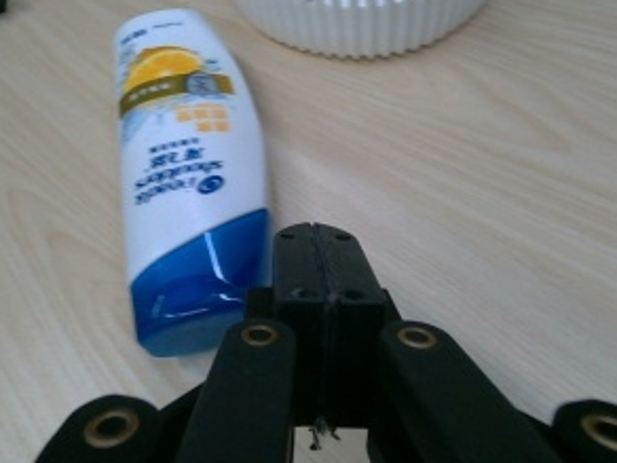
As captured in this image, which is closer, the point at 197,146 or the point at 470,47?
the point at 197,146

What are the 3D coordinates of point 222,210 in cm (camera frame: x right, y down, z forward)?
(-2.9, -0.7, 15.4)

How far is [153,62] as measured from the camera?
0.20 meters

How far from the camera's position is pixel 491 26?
0.24 m

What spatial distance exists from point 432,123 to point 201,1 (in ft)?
0.57

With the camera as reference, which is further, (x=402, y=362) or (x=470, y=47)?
(x=470, y=47)

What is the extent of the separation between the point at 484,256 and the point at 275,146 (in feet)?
0.33

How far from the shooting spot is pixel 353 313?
0.07 metres

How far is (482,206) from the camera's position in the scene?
184 millimetres

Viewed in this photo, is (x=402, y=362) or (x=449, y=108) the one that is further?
(x=449, y=108)

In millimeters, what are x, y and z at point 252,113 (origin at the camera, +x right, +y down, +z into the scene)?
(-24, -50, 192)

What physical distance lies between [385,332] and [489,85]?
0.592 ft

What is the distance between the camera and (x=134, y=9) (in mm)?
288

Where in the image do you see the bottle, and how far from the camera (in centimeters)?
(182, 172), 16.1 centimeters

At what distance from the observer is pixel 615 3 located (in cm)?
23.7

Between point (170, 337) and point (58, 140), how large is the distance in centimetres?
14.9

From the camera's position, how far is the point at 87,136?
0.23m

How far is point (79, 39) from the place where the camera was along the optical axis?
0.910 feet
